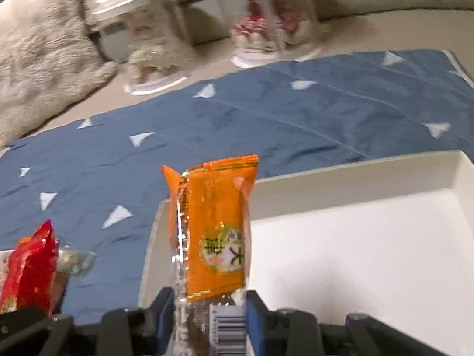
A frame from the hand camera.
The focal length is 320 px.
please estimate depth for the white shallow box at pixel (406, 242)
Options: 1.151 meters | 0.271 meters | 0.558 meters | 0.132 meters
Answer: 0.271 meters
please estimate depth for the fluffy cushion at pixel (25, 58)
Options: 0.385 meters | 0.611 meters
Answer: 0.611 meters
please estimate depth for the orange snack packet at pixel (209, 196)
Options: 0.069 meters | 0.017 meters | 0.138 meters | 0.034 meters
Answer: 0.138 meters
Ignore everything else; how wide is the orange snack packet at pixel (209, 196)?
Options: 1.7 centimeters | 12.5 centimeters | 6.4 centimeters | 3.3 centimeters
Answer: 3.3 centimeters
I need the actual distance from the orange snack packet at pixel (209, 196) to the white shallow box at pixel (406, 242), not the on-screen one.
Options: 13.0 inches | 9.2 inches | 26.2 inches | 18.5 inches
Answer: 9.2 inches
